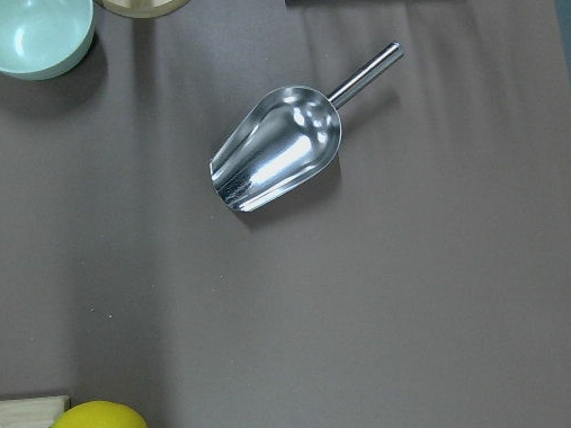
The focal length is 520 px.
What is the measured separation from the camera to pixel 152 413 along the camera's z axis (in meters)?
0.500

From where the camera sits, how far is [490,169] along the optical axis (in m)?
0.569

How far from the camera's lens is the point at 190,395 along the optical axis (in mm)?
505

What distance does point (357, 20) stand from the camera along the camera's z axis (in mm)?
601

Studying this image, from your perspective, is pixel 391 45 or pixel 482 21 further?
pixel 482 21

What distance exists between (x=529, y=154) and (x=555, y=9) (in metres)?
0.187

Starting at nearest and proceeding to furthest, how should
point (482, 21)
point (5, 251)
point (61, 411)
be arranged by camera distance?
point (61, 411) < point (5, 251) < point (482, 21)

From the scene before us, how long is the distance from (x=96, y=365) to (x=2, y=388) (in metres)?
0.092

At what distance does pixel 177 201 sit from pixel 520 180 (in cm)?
36.9

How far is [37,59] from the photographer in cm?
56.6

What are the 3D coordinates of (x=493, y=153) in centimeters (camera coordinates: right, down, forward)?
(22.7, -6.5, 57.3)

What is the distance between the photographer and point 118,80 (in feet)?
1.879

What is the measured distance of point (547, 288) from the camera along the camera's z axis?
543mm

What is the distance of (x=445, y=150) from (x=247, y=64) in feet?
0.778

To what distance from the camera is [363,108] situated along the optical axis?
0.578 metres

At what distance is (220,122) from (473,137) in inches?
10.91

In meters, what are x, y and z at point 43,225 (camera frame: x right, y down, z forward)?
(-0.251, 0.012, 0.534)

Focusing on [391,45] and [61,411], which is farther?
[391,45]

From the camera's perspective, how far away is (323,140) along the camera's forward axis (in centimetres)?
53.7

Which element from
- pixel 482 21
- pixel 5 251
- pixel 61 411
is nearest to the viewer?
pixel 61 411

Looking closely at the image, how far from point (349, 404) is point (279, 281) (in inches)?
5.51

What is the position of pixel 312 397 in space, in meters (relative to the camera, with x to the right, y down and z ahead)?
(0.027, 0.181, 0.510)
